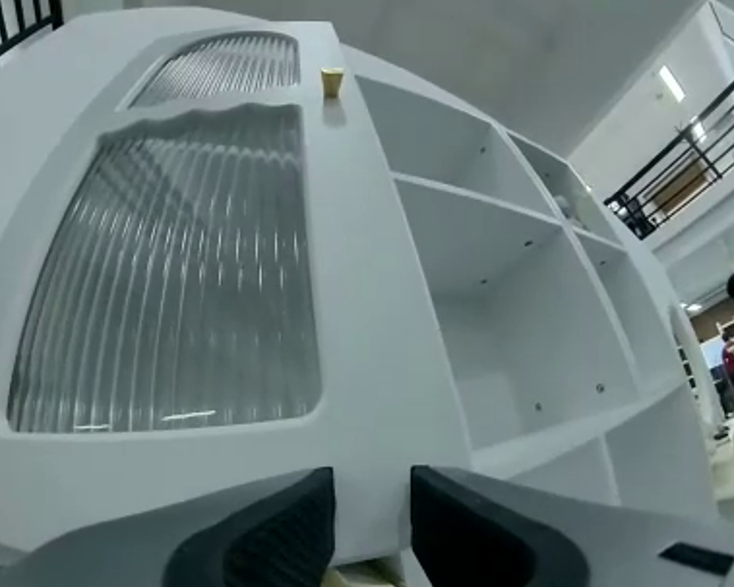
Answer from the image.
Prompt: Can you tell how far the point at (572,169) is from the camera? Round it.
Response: 71 cm

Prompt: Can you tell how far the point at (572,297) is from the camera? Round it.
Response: 44 cm

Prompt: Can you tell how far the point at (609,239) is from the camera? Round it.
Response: 60 cm

